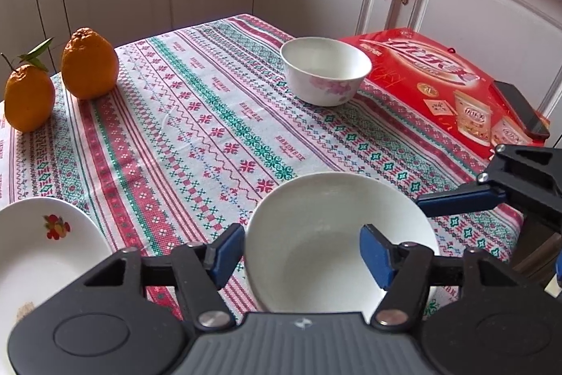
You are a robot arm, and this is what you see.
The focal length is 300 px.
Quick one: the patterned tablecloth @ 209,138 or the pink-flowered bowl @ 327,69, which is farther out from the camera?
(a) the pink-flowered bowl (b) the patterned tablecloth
(a)
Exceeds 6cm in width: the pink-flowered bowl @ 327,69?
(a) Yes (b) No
(a)
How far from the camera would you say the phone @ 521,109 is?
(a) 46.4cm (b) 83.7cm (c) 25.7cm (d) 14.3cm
(a)
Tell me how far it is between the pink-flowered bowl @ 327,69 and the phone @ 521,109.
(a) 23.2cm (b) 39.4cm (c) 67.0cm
(b)
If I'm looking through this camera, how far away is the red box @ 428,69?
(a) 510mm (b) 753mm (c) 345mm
(a)
